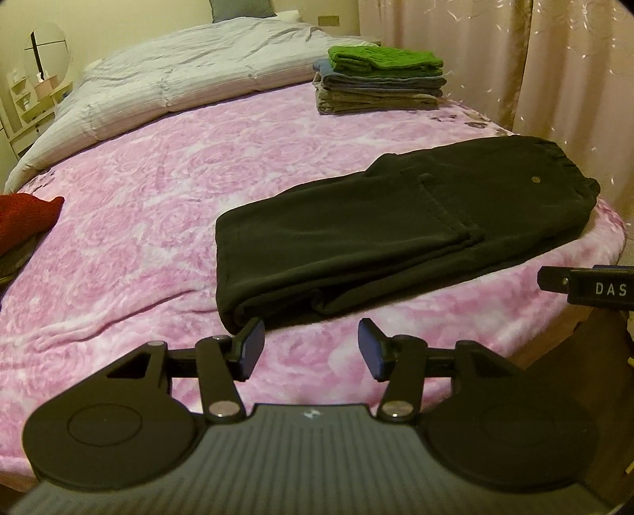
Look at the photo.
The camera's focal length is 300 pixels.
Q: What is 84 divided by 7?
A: 84 divided by 7 is 12.
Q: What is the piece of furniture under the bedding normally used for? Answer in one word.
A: Sleeping
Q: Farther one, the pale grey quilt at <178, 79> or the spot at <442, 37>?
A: The spot at <442, 37>
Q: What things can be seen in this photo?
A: There is a bed with pink floral bedding, a pale quilt, a pillow, a stack of folded clothes, a dark folded garment, a red item, curtains, a dressing table with a mirror, and a black gripper.
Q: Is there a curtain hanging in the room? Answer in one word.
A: Yes
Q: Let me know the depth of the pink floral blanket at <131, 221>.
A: ~42.5 centimeters
